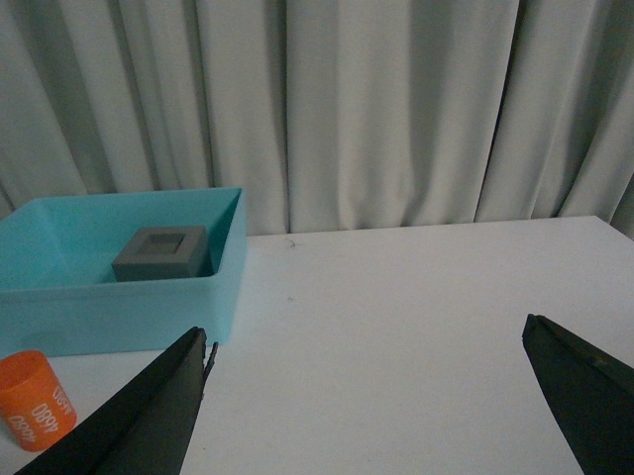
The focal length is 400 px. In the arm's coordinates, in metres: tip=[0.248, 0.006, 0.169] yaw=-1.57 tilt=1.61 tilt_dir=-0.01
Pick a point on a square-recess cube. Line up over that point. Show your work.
Square-recess cube: at (160, 252)
Where the gripper would land: below the image
Offset right in the image ≈ -0.205 m
Offset up in the image ≈ 0.343 m
Image right, in the arm's axes = (cos(yaw), sin(yaw)) = (cos(-1.57), sin(-1.57)) = (0.001, -1.000)
Image up, in the arm's axes = (-sin(yaw), cos(yaw)) = (1.000, 0.001)
Move = offset right × image right + offset up × image up = -0.205 × (0.001, -1.000) + 0.343 × (1.000, 0.001) = (0.343, 0.205) m
Target = tip + move = (0.248, 0.006) + (0.343, 0.205) = (0.591, 0.211) m
Distance to move = √(0.343² + 0.205²) = 0.400 m
Already lined up (within 0.02 m)? 0.400 ≥ 0.02, so no
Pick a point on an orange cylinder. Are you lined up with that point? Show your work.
Orange cylinder: at (35, 401)
Where the gripper would land: below the image
Offset right in the image ≈ -0.252 m
Offset up in the image ≈ 0.151 m
Image right, in the arm's axes = (cos(yaw), sin(yaw)) = (cos(-1.57), sin(-1.57)) = (0.001, -1.000)
Image up, in the arm's axes = (-sin(yaw), cos(yaw)) = (1.000, 0.001)
Move = offset right × image right + offset up × image up = -0.252 × (0.001, -1.000) + 0.151 × (1.000, 0.001) = (0.151, 0.252) m
Target = tip + move = (0.248, 0.006) + (0.151, 0.252) = (0.399, 0.258) m
Distance to move = √(0.151² + 0.252²) = 0.294 m
Lined up (within 0.02 m)? 0.294 ≥ 0.02, so no
